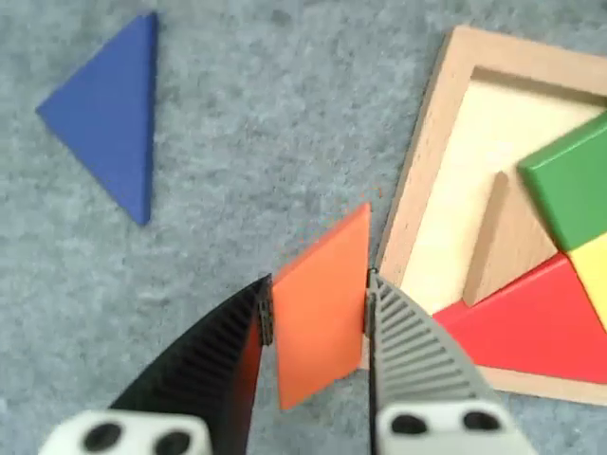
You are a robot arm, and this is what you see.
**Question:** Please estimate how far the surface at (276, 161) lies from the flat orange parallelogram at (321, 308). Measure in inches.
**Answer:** 2.0 in

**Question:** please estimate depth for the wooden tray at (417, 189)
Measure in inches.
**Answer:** 5.5 in

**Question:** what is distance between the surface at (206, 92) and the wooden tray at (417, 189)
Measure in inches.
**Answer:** 3.0 in

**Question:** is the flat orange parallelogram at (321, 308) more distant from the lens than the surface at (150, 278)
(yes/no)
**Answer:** no

